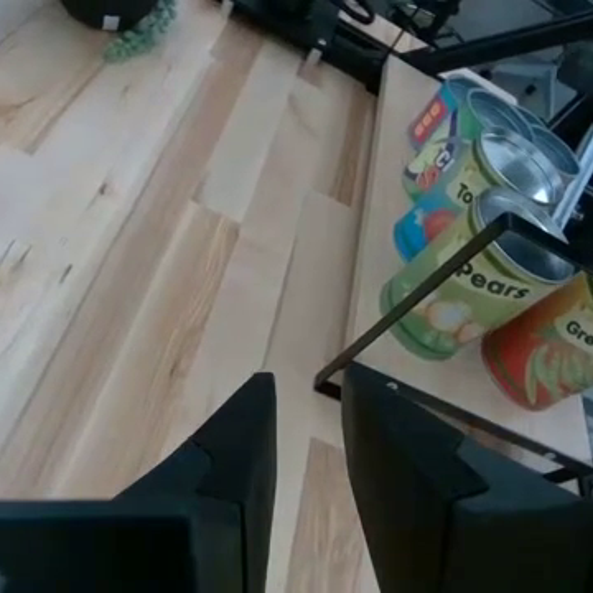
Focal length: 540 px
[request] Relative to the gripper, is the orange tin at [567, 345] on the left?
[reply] No
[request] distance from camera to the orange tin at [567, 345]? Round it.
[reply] That's 33 cm.
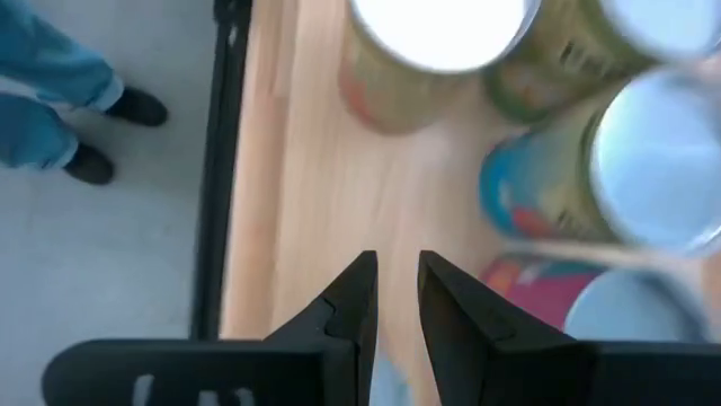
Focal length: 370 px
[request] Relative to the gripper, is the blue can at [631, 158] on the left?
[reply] No
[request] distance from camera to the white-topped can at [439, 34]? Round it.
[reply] That's 12 cm.
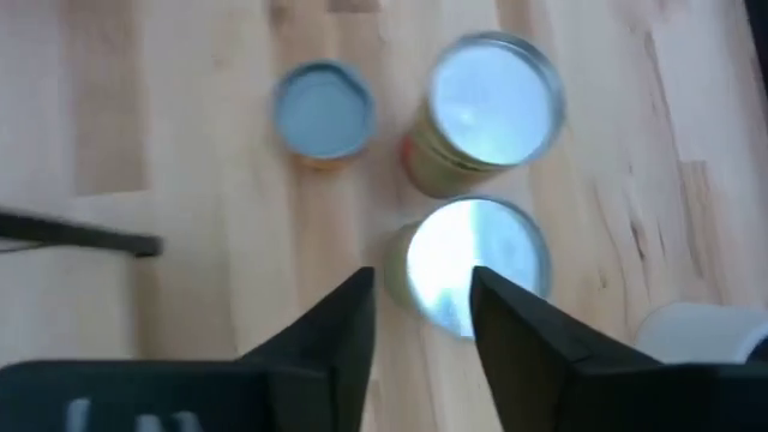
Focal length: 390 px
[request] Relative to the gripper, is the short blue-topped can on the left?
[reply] Yes
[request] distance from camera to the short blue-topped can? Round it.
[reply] That's 25 cm.
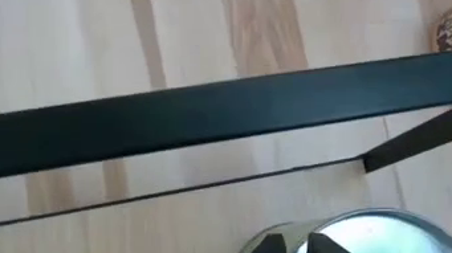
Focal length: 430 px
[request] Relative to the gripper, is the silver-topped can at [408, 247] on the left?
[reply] No
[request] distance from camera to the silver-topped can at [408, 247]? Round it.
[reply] That's 12 cm.
